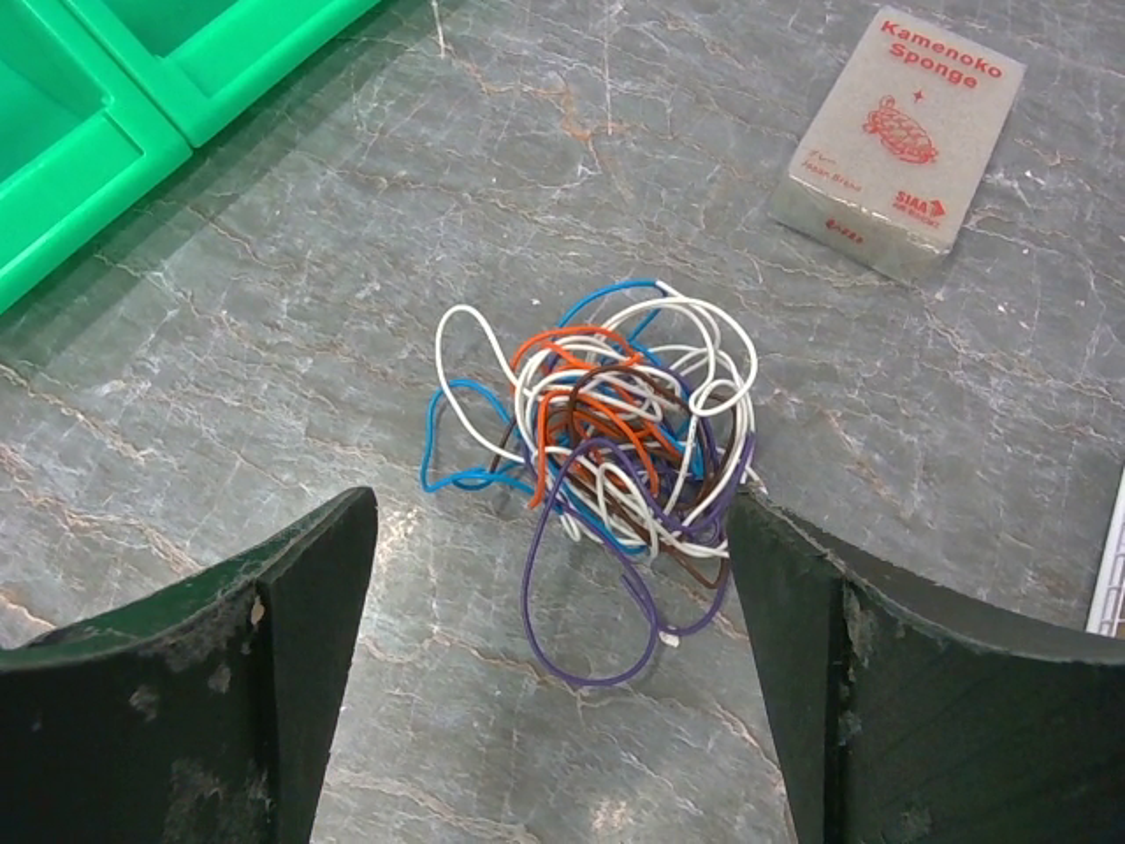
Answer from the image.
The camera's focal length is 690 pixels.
- The sponge box at column 892, row 157 stays where it is. Does the green tray at column 88, row 145 need to be moved left or right to reach it?
= right
- Does the sponge box at column 892, row 157 have a width larger than 4 centimeters? Yes or no?
= Yes
